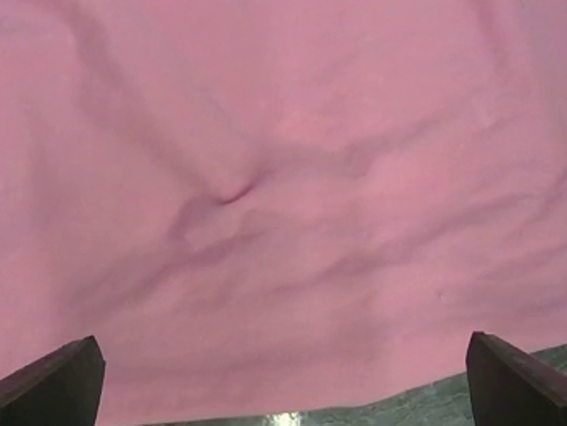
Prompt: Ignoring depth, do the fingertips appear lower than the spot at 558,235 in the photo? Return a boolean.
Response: True.

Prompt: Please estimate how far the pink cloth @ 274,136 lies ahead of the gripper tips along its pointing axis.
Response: The pink cloth @ 274,136: 0.180 meters.

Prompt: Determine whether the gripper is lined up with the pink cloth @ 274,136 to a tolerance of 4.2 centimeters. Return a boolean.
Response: False

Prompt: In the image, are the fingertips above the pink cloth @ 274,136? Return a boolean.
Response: False.

